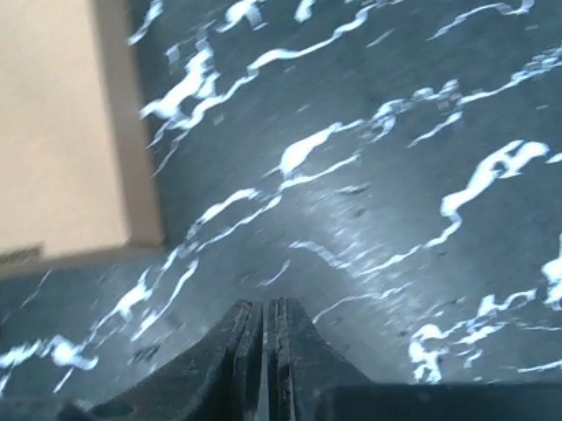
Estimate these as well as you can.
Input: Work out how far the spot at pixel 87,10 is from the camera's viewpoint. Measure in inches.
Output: ~7.8 in
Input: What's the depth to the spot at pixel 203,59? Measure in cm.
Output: ~24.8 cm
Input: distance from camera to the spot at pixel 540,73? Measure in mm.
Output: ~239 mm
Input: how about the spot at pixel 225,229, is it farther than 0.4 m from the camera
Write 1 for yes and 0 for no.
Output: 0
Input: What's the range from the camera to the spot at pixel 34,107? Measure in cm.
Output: ~19.4 cm
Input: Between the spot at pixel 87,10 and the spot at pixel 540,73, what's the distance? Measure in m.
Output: ~0.189 m
